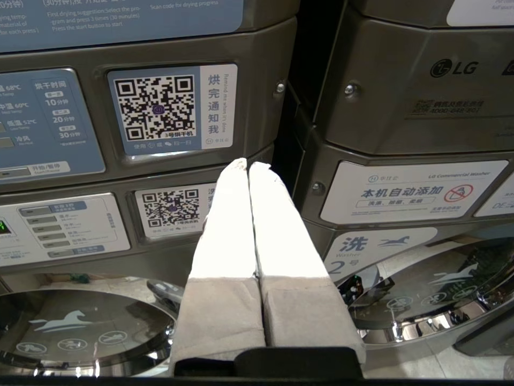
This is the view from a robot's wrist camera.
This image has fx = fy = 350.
**Question:** Set the gripper width for the QR sticker near [157, 99]: how wide is it?
a: 1.6 inches b: 1.1 inches c: 0.7 inches d: 2.4 inches
**Answer:** d

